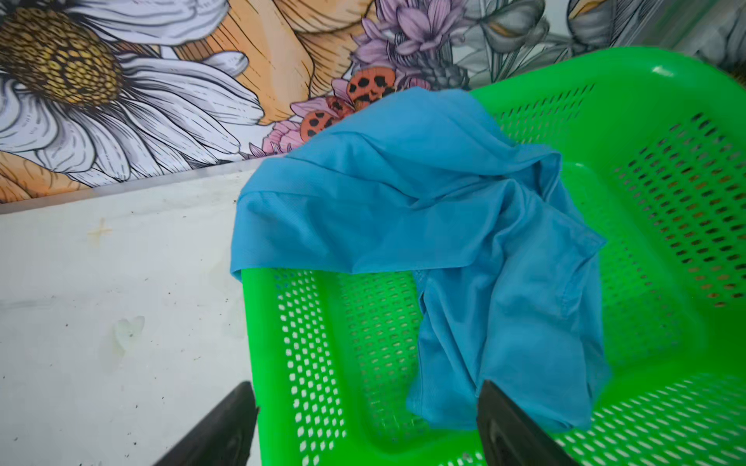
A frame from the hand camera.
Query: Which way does the green basket at pixel (665, 201) travel if it's shoved outward, away from the photo's middle, right or left?
A. left
B. right
Result: B. right
Query: After exchanging the two side halves of this picture, would the right half contain the part of the green basket at pixel (665, 201)?
A. no
B. yes
Result: A. no
